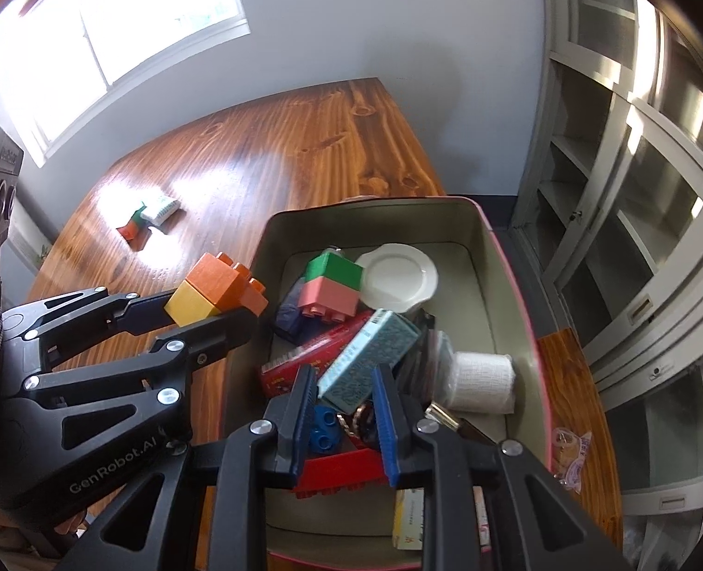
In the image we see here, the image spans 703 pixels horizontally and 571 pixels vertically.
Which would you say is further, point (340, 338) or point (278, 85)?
point (278, 85)

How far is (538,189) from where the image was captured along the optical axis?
0.980 meters

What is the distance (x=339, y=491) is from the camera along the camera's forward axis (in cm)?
14.7

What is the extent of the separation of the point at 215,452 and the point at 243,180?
15.31 inches

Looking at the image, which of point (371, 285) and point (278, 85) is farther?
point (278, 85)

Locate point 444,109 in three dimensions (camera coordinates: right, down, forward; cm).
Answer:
(31.1, -59.1, 78.4)

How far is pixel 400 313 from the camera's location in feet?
0.637

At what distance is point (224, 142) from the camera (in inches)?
19.36

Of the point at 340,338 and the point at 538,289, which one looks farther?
the point at 538,289

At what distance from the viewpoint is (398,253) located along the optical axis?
0.224 m

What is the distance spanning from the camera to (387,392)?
9.4 centimetres

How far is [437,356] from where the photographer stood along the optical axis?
0.166 meters

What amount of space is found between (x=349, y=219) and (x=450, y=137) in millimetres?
877

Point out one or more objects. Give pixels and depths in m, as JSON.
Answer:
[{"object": "teal carton", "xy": [368, 359], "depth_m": 0.153}]

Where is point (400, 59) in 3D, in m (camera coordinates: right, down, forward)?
(0.151, -0.676, 0.643)

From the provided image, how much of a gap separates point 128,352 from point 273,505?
22.0 cm

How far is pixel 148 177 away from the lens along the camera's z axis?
1.595 feet

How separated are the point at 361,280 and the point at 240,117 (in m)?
0.630
